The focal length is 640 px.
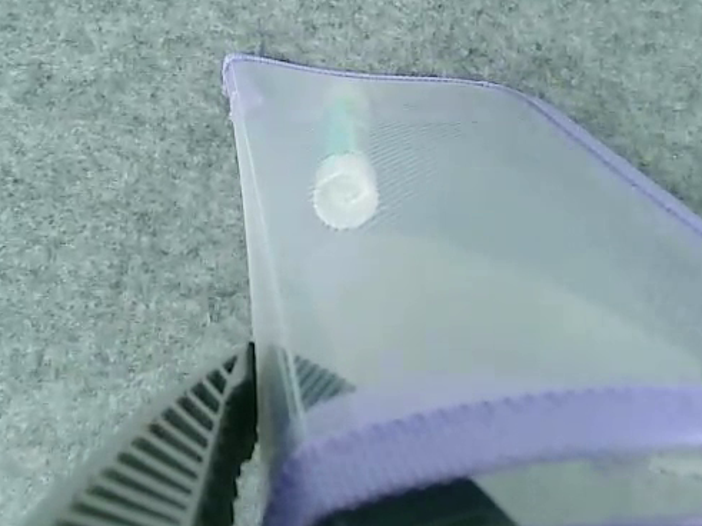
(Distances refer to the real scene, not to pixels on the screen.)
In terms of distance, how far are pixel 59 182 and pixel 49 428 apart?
96mm

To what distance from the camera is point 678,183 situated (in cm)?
29.2

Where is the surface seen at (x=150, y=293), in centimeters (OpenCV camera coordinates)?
(-8.0, 1.2, 25.4)

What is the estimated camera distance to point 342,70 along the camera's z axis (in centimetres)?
27.3

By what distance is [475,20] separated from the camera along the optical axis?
285 mm

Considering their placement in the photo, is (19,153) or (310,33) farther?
(310,33)

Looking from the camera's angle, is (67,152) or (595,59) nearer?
(67,152)

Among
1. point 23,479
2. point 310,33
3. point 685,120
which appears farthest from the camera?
point 685,120

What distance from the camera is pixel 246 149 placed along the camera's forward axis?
0.256 m

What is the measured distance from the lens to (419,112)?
263mm

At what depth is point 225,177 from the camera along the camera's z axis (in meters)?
0.262

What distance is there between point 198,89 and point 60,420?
14.3 centimetres

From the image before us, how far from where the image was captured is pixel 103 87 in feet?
0.843

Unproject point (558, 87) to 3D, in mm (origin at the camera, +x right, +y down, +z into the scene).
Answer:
(90, -76, 288)

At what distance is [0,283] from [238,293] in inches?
3.63

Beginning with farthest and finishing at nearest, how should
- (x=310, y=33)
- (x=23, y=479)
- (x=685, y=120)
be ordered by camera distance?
(x=685, y=120), (x=310, y=33), (x=23, y=479)

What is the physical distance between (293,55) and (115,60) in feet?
0.241

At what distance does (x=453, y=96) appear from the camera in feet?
0.900

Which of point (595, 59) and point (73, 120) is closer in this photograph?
point (73, 120)

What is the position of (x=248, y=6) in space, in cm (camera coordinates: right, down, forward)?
(-4.3, -10.8, 26.9)

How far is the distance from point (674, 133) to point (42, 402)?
28.8cm

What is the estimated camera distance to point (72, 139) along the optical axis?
25.4 cm

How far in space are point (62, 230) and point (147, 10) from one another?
9.7 centimetres
